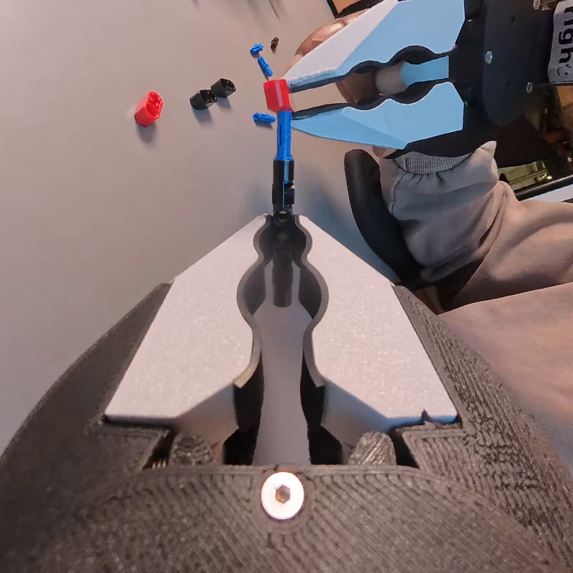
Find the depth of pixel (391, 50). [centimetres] 14.6
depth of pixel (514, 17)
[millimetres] 168
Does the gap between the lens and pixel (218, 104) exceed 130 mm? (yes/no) yes
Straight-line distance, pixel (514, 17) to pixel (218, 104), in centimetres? 16.2
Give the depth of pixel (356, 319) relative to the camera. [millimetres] 87
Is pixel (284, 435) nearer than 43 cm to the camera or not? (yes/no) yes
